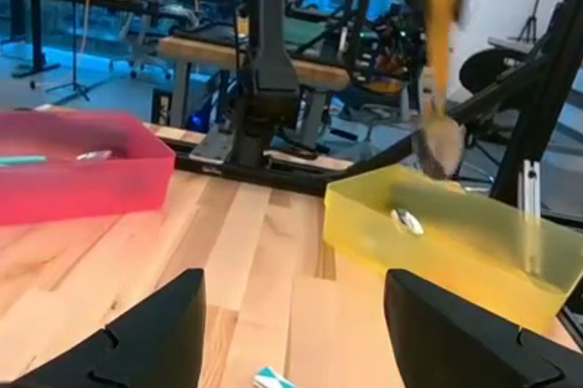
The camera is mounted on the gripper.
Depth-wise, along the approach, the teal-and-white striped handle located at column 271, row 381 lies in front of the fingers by 0.175 m.
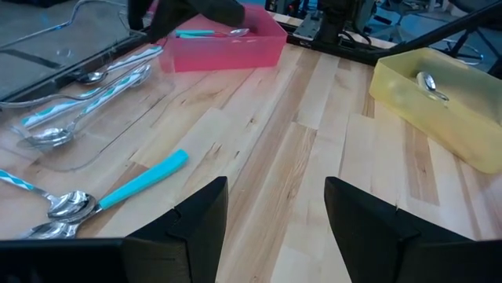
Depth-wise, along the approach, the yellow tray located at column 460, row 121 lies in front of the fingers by 0.271 m.
